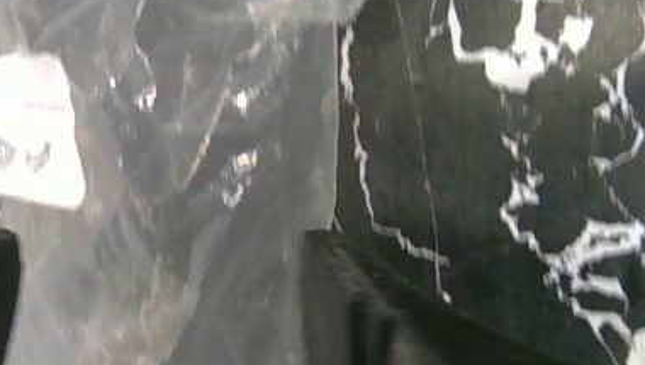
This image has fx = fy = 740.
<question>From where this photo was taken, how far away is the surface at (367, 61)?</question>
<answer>That's 193 mm.</answer>
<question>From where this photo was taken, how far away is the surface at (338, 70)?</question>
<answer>That's 196 mm.</answer>
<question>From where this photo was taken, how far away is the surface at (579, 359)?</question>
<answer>That's 182 mm.</answer>
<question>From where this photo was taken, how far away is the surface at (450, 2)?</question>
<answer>That's 183 mm.</answer>
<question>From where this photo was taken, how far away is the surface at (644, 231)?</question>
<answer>That's 174 mm.</answer>
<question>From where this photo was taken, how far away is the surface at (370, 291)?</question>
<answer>That's 109 mm.</answer>
